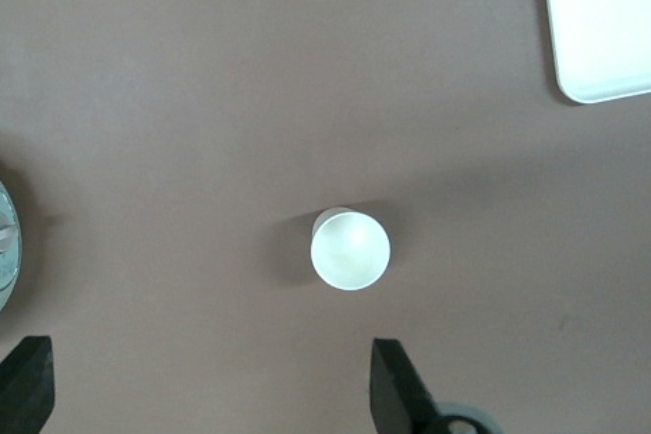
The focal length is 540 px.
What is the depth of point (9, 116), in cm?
60.3
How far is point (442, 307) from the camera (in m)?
0.615
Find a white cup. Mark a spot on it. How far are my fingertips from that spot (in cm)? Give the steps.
Where the fingertips would meet: at (211, 368), depth ≈ 16.4 cm
White cup: at (350, 244), depth ≈ 52.4 cm
Ahead = object depth − fingertip depth = 52.4 − 16.4 = 36.0 cm
Right of the fingertips ≈ 11.2 cm
Down from the fingertips ≈ 1.6 cm
Total distance = √(ahead² + right² + down²) = √(36.0² + 11.2² + 1.6²) = 37.7 cm
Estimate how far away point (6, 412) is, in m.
0.122
